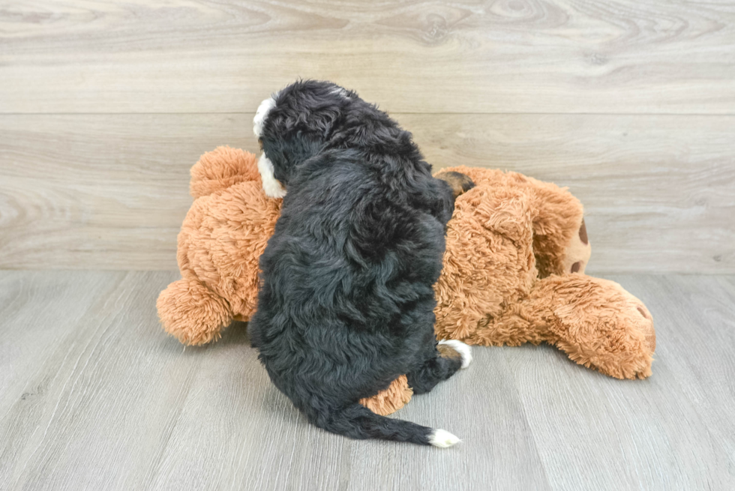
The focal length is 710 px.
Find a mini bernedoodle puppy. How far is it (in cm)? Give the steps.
Position in the image: (350, 260)
Endpoints: (329, 83), (371, 437)
Size in pixels = √((371 - 329)² + (437 - 83)²) = 356 px
True size ≈ 31.3 cm
Distance = focal length × true size / size in pixels = 710 × 31.3 / 356 = 62.4 cm
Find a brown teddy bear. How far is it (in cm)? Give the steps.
Position in the image: (472, 289)
Endpoints: (179, 241), (648, 312)
Size in pixels = √((648 - 179)² + (312 - 241)²) = 474 px
True size ≈ 50.0 cm
Distance = focal length × true size / size in pixels = 710 × 50.0 / 474 = 74.9 cm
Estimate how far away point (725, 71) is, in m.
0.81
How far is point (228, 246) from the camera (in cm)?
73.4
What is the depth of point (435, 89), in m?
0.81
